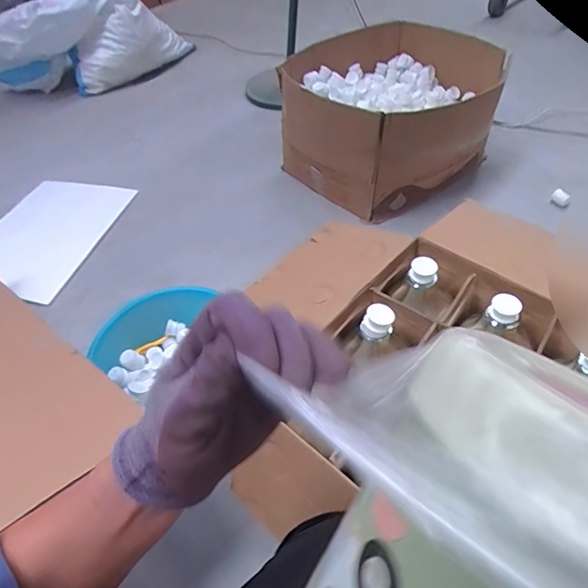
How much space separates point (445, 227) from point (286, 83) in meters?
0.706

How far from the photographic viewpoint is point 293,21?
1723 millimetres

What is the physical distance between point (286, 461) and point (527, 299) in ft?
1.591

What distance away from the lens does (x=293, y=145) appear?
4.797 ft

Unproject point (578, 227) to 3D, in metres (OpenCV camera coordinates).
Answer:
(0.868, -0.202, 1.335)

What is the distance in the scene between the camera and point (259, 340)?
0.197m

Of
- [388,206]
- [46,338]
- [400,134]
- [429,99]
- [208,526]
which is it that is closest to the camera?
[46,338]

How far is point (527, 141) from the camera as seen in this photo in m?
1.574

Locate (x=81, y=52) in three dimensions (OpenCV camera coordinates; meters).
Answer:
(-0.935, -1.062, 1.932)

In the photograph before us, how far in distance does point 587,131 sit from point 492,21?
3.531ft

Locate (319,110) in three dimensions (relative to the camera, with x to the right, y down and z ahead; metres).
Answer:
(0.073, -0.530, 1.265)

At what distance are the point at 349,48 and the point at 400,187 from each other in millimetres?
603

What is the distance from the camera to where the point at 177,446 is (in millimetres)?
214

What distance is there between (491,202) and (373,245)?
2.693ft

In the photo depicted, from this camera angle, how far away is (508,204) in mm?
1412

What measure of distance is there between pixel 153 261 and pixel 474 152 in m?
1.081

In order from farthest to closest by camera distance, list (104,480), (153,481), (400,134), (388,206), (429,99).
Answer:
(429,99) → (388,206) → (400,134) → (104,480) → (153,481)

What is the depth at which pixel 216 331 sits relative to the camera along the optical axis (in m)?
0.207

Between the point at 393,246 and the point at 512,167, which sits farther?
the point at 512,167

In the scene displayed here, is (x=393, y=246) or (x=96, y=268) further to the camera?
(x=96, y=268)

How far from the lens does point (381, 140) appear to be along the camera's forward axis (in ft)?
3.861

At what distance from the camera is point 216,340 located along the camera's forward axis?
206 millimetres

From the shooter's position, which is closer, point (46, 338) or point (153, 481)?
point (153, 481)
